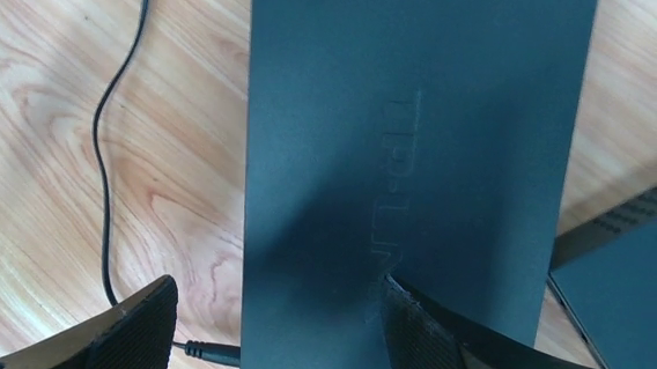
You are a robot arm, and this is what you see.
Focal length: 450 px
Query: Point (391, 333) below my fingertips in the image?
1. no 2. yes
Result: 2
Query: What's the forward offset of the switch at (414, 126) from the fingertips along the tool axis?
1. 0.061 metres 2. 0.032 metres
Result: 2
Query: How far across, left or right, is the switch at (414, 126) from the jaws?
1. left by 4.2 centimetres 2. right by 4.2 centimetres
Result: 2
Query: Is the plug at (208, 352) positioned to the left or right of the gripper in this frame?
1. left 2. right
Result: 1
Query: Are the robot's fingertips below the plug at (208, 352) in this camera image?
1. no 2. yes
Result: 1
